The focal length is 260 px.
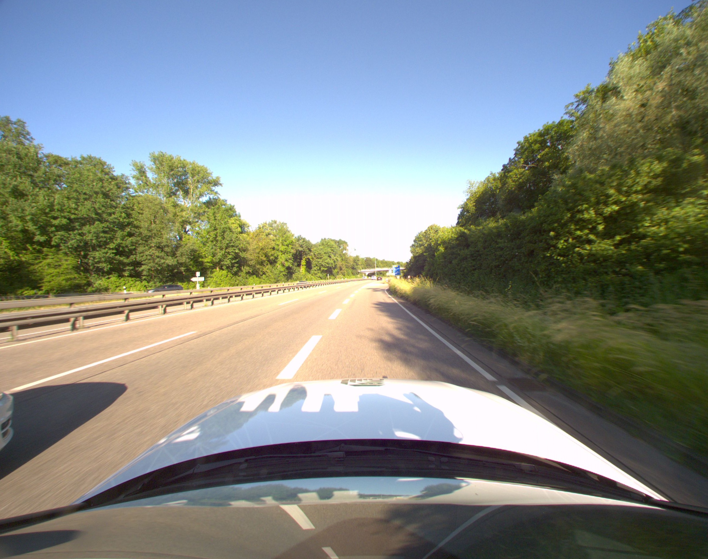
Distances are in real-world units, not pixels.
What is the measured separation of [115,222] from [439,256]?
5103 cm

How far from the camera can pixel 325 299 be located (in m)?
19.0

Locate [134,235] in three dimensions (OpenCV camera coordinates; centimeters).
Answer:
(-3348, -623, 3951)

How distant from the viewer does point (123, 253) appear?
135 feet

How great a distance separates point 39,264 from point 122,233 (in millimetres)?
9429

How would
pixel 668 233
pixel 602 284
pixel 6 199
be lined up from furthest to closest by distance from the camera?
pixel 6 199 → pixel 602 284 → pixel 668 233

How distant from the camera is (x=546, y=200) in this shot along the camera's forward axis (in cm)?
1044

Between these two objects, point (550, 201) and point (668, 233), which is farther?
point (550, 201)

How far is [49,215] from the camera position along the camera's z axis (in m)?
32.8

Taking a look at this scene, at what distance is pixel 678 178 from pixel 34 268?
2235 inches

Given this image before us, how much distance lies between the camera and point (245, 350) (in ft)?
18.4

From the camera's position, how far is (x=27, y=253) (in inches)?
1333

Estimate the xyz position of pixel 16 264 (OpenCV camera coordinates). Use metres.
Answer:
(-48.13, -1.87, 37.27)

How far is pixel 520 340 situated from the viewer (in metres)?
4.74

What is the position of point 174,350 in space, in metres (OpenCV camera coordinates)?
(-4.07, 1.57, 5.83)

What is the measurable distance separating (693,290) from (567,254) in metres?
3.73

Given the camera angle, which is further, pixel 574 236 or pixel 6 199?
pixel 6 199

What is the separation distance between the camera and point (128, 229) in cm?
3868

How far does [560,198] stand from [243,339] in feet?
37.4

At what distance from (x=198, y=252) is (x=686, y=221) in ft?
212

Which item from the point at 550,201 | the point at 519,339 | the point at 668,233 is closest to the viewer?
the point at 519,339

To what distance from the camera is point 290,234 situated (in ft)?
262

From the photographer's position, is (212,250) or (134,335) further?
(212,250)
